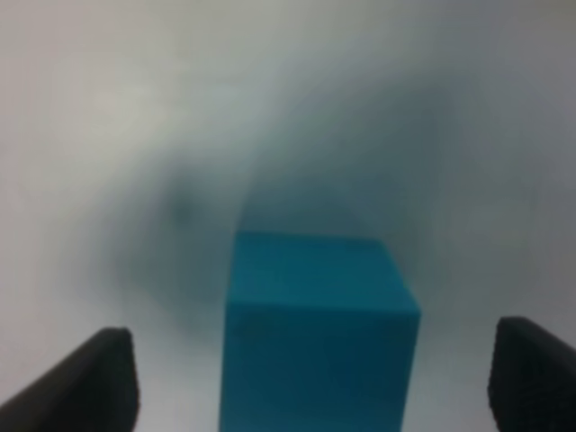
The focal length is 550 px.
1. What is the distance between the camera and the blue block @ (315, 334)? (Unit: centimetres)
11.3 centimetres
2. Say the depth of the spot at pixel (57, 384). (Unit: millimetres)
92 millimetres
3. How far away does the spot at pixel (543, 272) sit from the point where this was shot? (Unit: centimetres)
15.6 centimetres
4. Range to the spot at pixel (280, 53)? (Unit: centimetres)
13.6 centimetres
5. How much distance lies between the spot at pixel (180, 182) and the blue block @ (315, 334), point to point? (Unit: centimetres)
5.7 centimetres
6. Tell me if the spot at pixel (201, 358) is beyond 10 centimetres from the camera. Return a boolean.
true
